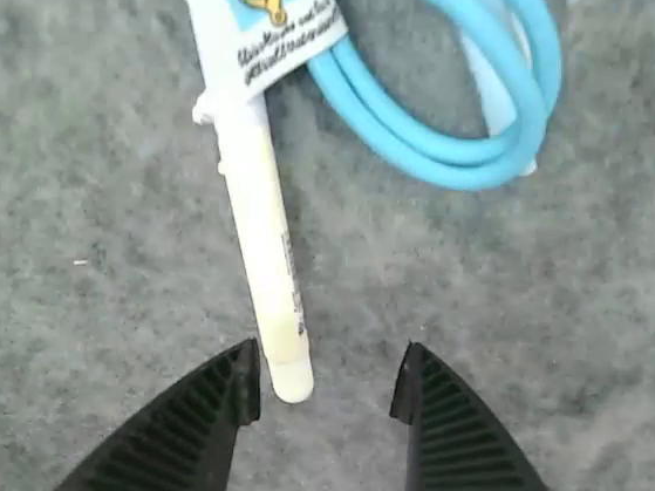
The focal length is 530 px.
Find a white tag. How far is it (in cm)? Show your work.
Position in the image: (285, 28)
Endpoints: (233, 46), (331, 45)
Size in the image = √((331 - 233)² + (46 - 45)²) = 98 px
Real size ≈ 2.1 cm
Distance = focal length × real size / size in the image = 530 × 2.1 / 98 = 11.4 cm
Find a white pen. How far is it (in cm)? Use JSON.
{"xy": [248, 166], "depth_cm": 12.2}
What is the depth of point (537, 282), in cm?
14.7
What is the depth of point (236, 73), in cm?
11.6
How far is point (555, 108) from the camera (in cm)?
13.2
